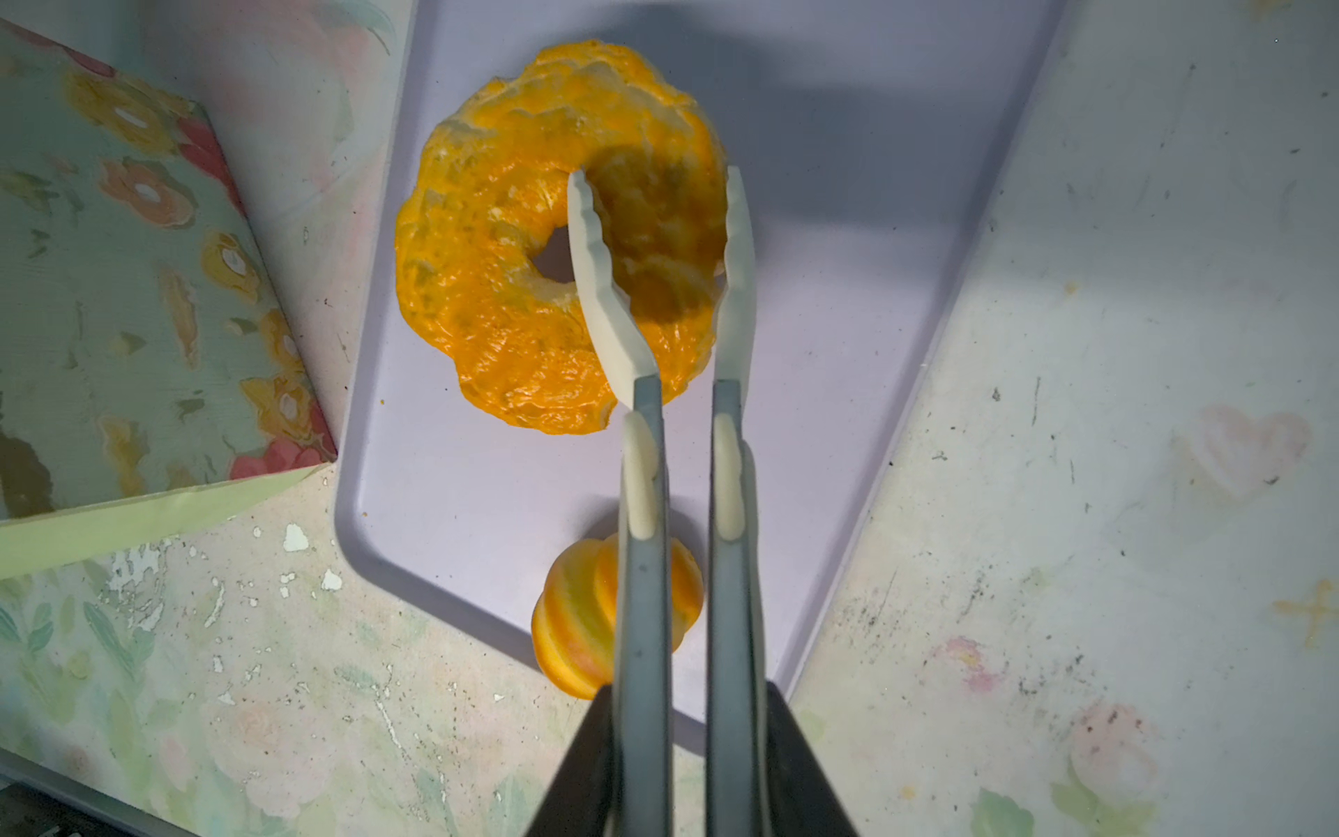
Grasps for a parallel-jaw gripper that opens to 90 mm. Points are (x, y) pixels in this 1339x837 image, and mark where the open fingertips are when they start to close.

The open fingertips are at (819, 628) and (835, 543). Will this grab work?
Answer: No

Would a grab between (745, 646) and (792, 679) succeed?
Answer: No

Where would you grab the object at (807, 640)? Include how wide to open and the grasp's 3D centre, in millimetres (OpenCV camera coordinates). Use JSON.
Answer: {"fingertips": [[841, 476], [900, 501]], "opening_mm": 27, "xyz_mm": [84, 21, 210]}

